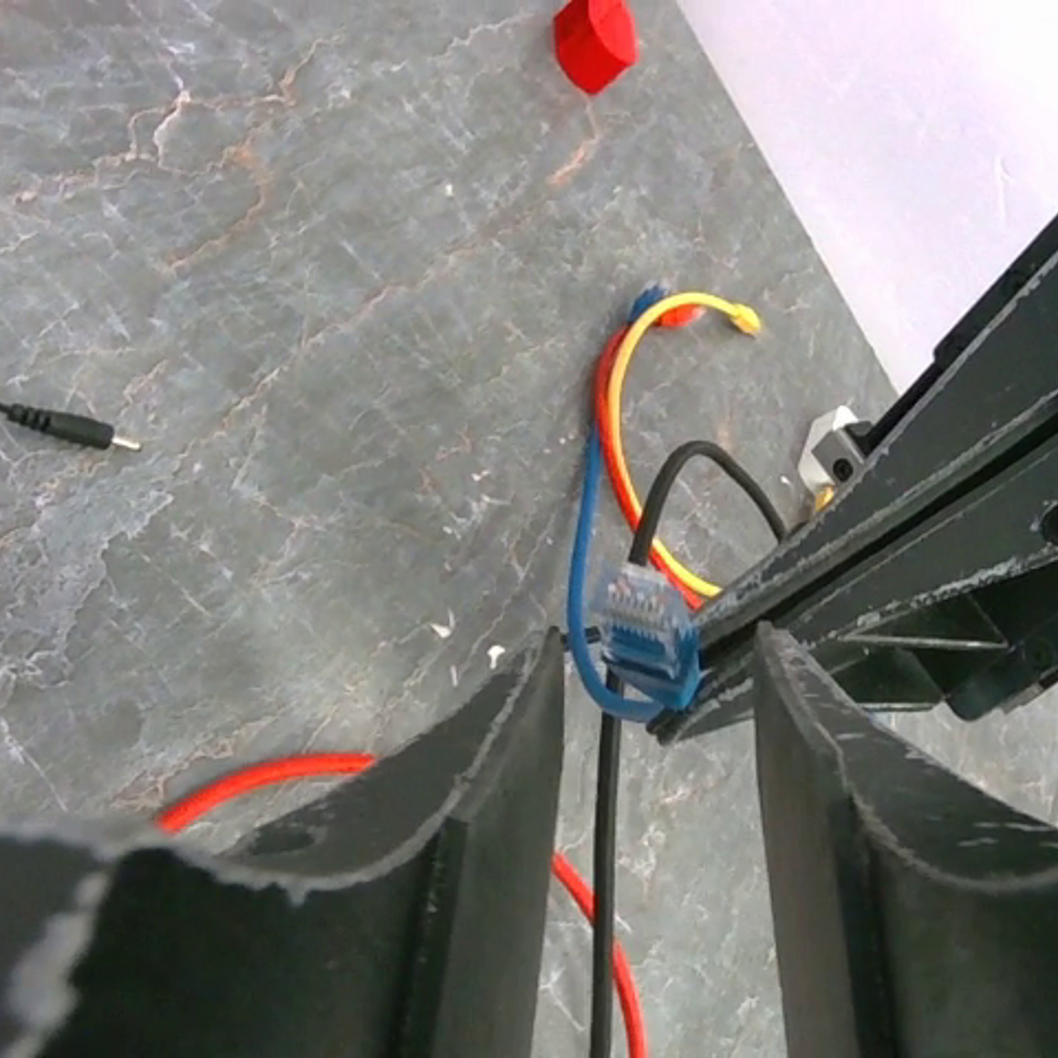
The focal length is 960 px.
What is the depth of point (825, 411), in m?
0.664
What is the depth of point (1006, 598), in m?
0.200
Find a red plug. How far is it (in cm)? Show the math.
Position in the image: (596, 42)
Edges: (554, 47), (635, 47)
Size in pixels = 635 - 554 = 81 px
True size ~ 4.9 cm
Depth = focal length * true size / size in pixels = 960 * 4.9 / 81 = 58.1 cm
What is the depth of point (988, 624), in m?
0.203
